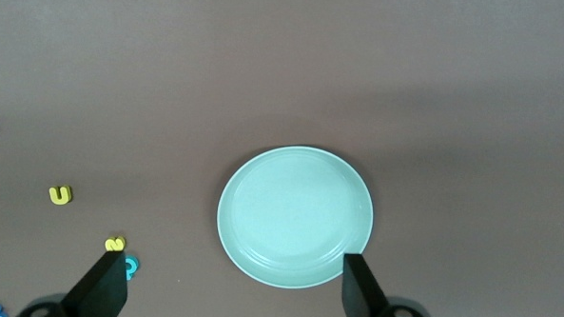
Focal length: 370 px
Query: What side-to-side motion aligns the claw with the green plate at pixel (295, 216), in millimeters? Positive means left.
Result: -58
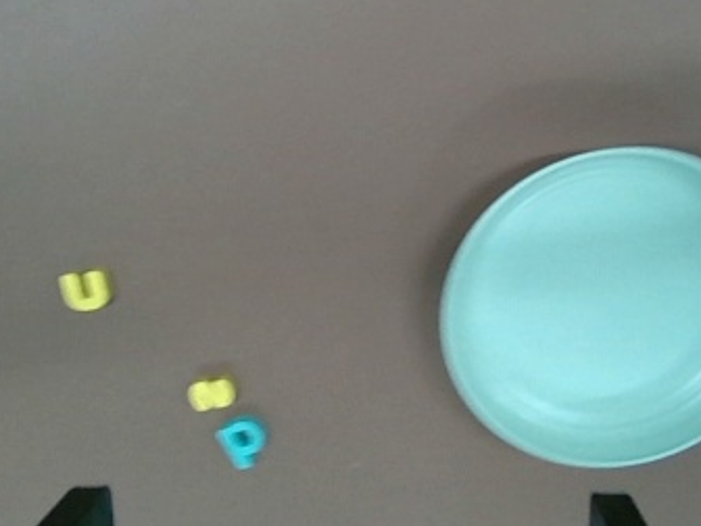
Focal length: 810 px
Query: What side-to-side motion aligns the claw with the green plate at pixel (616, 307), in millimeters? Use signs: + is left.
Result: -135
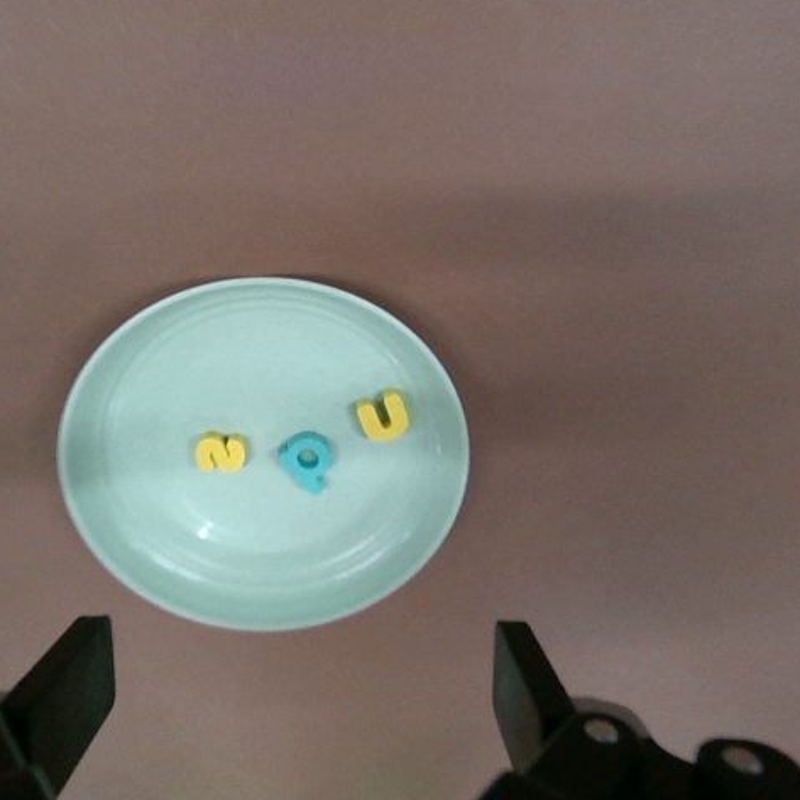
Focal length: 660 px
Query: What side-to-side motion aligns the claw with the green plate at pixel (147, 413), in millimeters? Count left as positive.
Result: 88
